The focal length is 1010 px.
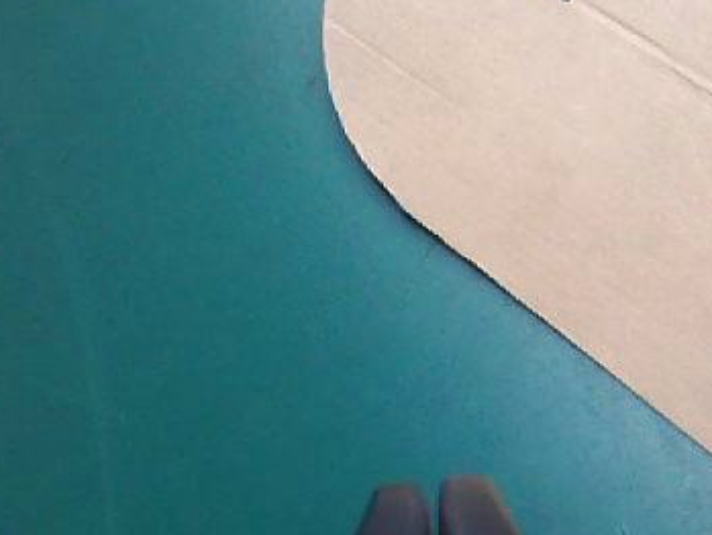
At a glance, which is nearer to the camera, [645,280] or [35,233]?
[645,280]

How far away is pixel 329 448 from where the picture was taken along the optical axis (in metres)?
0.37

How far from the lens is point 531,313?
35.8 centimetres

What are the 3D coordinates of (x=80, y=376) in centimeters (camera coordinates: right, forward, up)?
(-10.8, 40.7, -4.3)

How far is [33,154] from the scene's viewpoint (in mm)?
444

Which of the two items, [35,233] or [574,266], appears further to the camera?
[35,233]

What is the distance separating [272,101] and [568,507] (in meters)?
0.20

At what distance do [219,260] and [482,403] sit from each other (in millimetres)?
121

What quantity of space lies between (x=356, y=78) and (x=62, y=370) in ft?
0.54

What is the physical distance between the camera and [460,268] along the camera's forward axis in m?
0.37

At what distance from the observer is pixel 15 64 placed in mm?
461

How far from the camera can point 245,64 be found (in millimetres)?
425

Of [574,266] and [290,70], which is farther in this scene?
[290,70]

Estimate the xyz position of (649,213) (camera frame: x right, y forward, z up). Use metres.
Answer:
(0.104, 0.354, 0.019)

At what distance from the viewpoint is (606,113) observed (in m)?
0.37

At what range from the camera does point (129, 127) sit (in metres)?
0.43

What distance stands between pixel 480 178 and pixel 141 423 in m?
0.16

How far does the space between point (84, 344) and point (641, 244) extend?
0.22 m

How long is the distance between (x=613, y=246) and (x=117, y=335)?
0.20 meters

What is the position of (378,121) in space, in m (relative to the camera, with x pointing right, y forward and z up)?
(0.009, 0.398, 0.057)

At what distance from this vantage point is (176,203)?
41.6 cm
